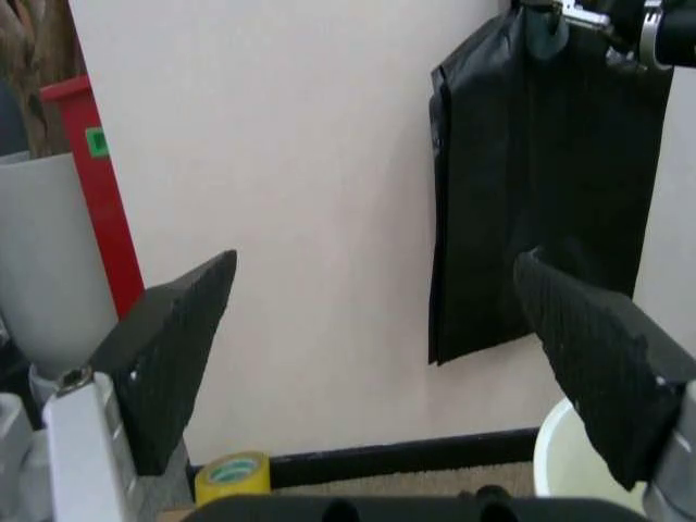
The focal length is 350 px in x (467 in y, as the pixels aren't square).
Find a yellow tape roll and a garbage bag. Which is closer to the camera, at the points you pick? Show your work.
Yellow tape roll: pixel (243, 473), depth ~ 59.8 cm
Garbage bag: pixel (547, 138), depth ~ 46.0 cm
Depths: 46.0 < 59.8
Closer: garbage bag
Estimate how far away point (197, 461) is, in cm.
66.2
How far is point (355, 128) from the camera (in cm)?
50.0
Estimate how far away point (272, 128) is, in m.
0.50
